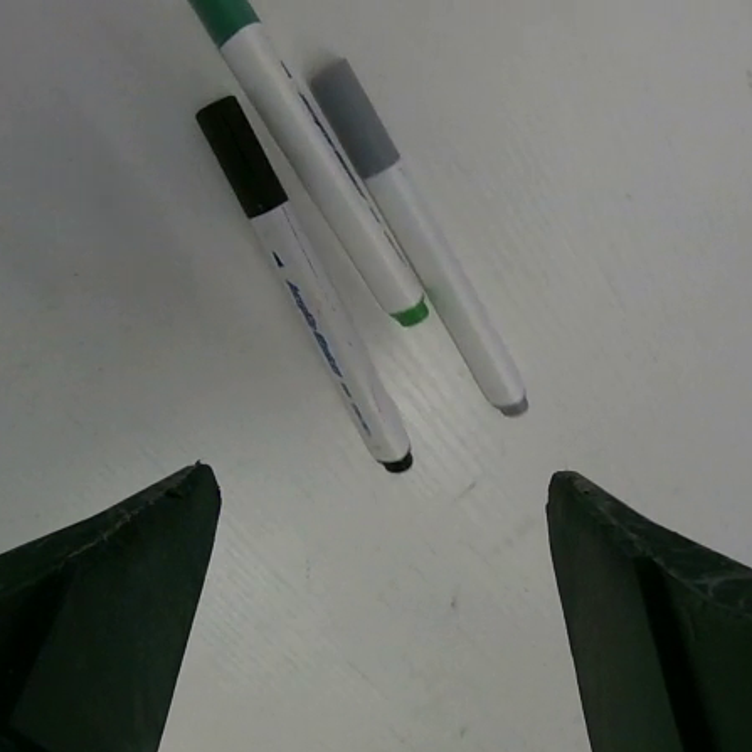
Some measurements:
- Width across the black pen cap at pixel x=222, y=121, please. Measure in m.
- ~0.012 metres
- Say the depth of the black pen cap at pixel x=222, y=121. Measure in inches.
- ~6.8 inches
